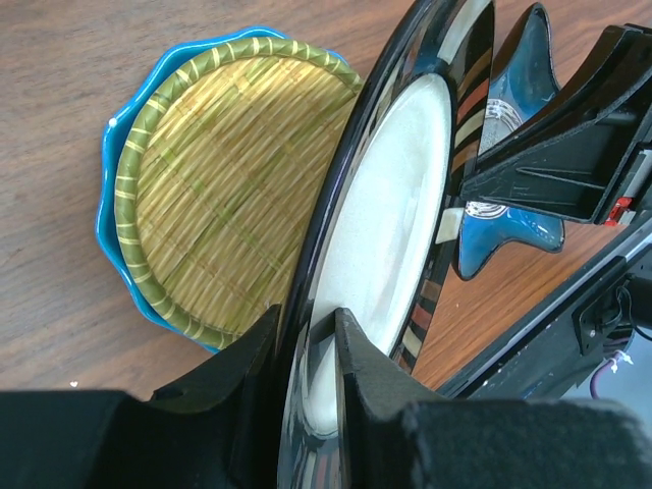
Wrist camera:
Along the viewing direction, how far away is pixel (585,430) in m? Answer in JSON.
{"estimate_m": 0.032}
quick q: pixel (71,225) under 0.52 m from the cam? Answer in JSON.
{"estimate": true}
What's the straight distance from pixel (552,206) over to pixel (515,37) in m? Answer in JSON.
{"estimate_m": 0.156}
